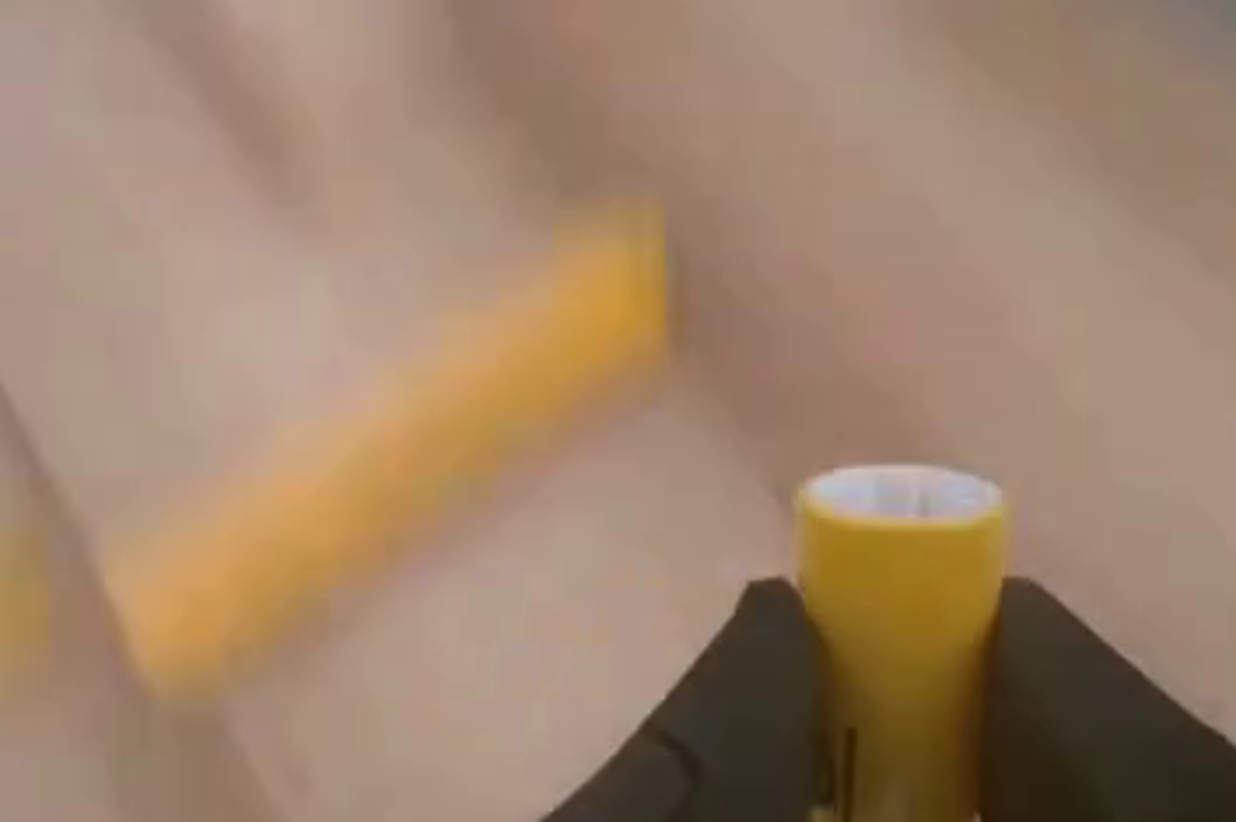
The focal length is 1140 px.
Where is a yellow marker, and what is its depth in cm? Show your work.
Position in the image: (236, 571)
Opposite edges: (131, 646), (664, 272)
Size in the image = sqrt((664 - 131)^2 + (646 - 272)^2) = 651 px
Real size: about 12.2 cm
Depth = focal length * real size / size in the image = 1140 * 12.2 / 651 = 21.4 cm
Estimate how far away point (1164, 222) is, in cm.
21.8
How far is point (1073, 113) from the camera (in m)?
0.226
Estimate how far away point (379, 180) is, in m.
0.235
